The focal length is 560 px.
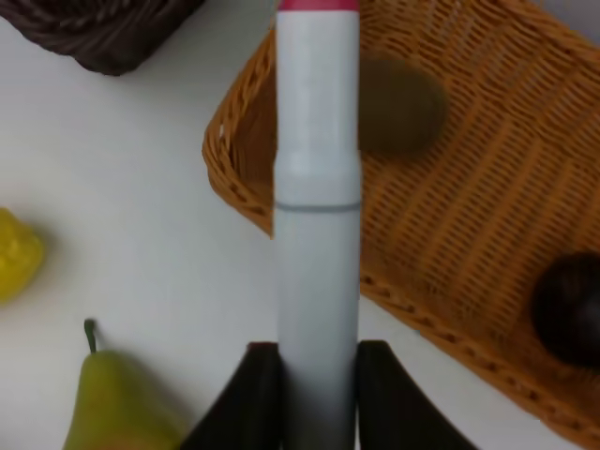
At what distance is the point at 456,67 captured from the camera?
1.216 feet

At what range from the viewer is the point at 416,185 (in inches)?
14.18

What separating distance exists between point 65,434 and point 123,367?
0.056 metres

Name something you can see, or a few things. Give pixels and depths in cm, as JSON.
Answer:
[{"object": "white marker", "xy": [318, 187], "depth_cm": 9.5}]

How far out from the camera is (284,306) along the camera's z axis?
0.103 meters

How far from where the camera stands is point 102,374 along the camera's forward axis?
30.4 cm

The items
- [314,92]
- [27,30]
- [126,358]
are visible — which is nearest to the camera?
[314,92]

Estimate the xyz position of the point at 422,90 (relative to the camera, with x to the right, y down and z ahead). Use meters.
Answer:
(0.078, -0.088, 0.358)

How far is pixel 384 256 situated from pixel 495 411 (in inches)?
4.64

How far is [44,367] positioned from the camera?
334 mm

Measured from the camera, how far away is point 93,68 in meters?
0.349

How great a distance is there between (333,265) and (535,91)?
0.308 m

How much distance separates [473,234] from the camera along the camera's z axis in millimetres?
358

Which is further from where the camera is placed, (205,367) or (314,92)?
(205,367)

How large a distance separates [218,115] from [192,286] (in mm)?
111

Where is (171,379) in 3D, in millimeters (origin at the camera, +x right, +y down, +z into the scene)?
(-77, 90, 342)

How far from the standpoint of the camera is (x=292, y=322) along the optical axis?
102mm

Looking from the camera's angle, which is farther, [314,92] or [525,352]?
[525,352]
